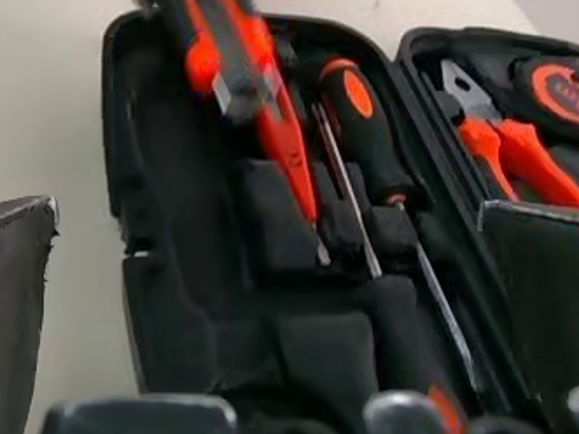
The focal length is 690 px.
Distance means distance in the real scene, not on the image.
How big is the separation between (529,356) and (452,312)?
0.586ft

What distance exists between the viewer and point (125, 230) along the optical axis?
9.44 inches

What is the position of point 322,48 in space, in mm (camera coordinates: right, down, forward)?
(16, -85, 350)

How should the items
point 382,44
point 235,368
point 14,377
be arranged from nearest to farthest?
point 14,377
point 235,368
point 382,44

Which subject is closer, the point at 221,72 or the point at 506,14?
the point at 221,72

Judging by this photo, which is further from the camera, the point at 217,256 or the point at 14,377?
the point at 217,256

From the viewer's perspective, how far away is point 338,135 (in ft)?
1.028

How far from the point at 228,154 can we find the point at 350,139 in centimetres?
5.6

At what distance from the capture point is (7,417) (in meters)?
0.074

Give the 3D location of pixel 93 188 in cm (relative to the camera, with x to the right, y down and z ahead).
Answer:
(-7.9, -1.2, 27.4)

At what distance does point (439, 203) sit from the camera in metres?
0.296

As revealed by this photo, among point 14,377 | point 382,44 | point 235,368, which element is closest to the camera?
point 14,377

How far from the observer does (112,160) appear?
0.838 feet

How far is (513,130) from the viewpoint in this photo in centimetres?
33.7

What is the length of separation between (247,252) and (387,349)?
0.200ft

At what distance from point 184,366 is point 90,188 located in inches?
3.74

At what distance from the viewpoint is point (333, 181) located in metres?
0.296

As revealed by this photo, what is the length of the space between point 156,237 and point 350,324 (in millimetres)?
73

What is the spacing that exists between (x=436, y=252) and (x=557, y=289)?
19.8cm

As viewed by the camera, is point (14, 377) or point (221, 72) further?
point (221, 72)

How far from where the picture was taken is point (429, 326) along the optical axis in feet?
0.859

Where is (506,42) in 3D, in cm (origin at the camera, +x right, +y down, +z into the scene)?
(11.9, -9.7, 39.3)

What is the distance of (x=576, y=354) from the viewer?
0.265ft
